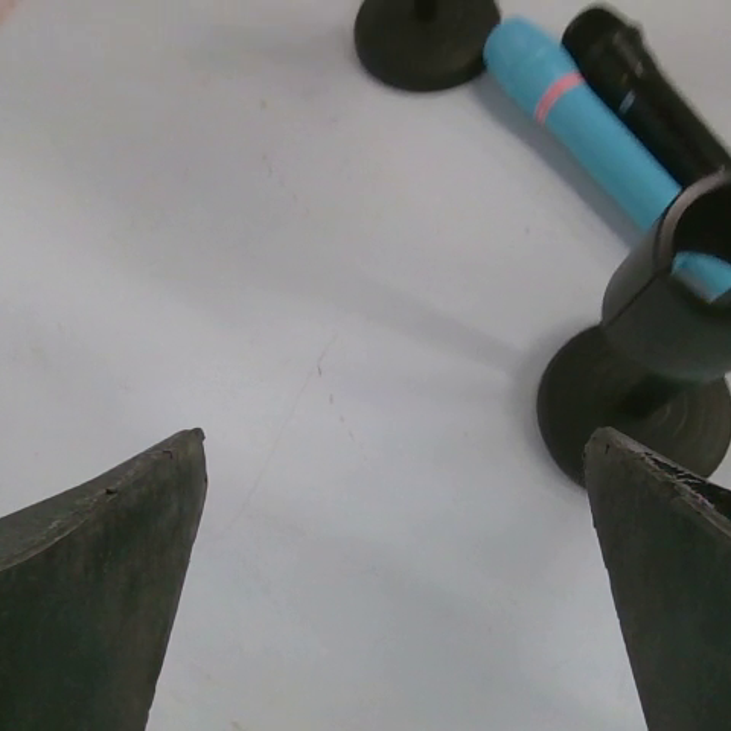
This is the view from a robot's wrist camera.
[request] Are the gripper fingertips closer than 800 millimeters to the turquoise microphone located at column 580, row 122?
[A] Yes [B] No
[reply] [A]
